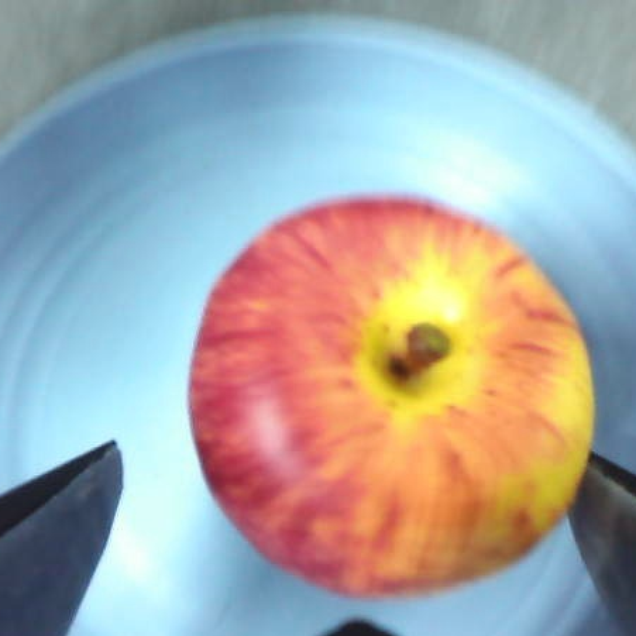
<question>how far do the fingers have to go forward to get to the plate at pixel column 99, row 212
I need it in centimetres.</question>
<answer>6.6 centimeters.</answer>
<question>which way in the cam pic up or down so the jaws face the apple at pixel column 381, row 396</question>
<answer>Up.</answer>
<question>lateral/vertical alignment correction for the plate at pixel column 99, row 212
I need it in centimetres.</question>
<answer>Left 7.1 centimeters and up 4.0 centimeters.</answer>
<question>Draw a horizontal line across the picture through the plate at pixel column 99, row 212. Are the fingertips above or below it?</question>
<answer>Below.</answer>
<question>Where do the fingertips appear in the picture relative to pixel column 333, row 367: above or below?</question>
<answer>Below.</answer>
